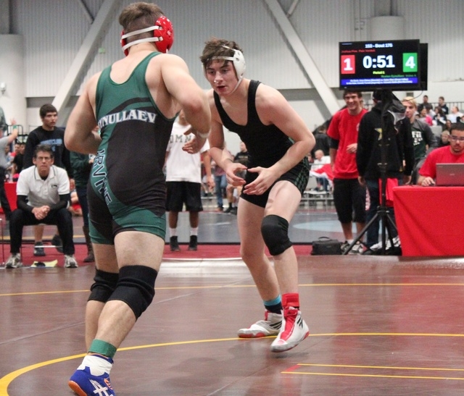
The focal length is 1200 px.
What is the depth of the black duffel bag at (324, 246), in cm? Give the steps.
Endpoints: (311, 245), (341, 245)
Actual size ≈ 29.0 cm
Size in pixels = 341 - 311 = 30 px
Distance from the camera = focal length * actual size / size in pixels = 1200 * 29.0 / 30 = 1160.0 cm
